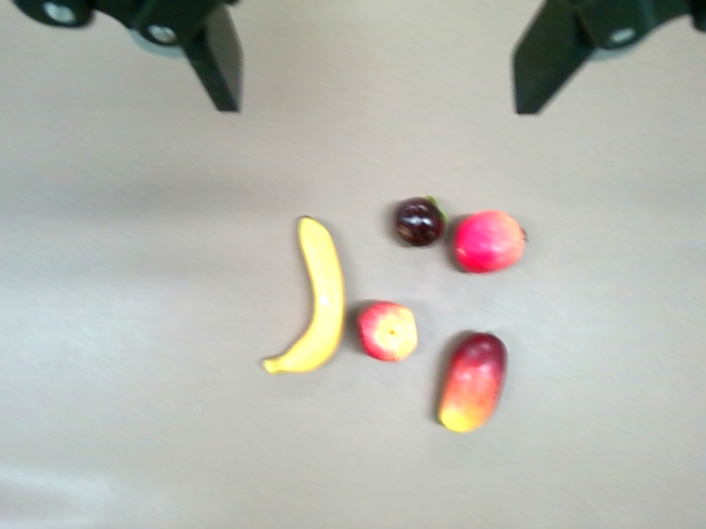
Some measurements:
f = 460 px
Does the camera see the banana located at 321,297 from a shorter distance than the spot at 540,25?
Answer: nope
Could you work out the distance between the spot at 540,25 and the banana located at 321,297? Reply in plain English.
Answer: From the spot at 540,25 to the banana located at 321,297 it is 43.8 centimetres.
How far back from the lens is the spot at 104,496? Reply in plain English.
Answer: Relative to the camera, the spot at 104,496 sits at a depth of 54.6 centimetres.
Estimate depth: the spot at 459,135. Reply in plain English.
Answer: The distance from the camera to the spot at 459,135 is 61.4 centimetres.
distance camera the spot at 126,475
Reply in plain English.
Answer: The depth of the spot at 126,475 is 54.9 centimetres.
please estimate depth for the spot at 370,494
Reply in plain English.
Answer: The estimated depth of the spot at 370,494 from the camera is 56.8 centimetres.
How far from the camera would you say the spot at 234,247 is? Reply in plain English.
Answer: Along the camera's viewing axis, the spot at 234,247 is 58.0 centimetres out.
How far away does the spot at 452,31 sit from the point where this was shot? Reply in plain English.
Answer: The estimated depth of the spot at 452,31 from the camera is 62.6 centimetres.
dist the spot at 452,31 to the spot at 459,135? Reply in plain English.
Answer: The 3D distance between the spot at 452,31 and the spot at 459,135 comes to 14.6 centimetres.
